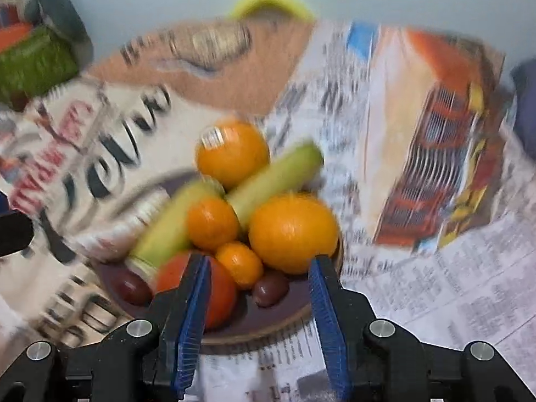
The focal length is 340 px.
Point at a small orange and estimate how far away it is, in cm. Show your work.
Location: (240, 261)
Opposite edges: (226, 243), (256, 282)
Apparent span = √((256 − 226)² + (282 − 243)²) = 49 px
True span ≈ 3.4 cm
Depth = focal length × true span ÷ apparent span = 340 × 3.4 ÷ 49 = 23.6 cm
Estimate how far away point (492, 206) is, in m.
0.257
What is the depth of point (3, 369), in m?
0.187
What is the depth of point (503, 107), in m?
0.379
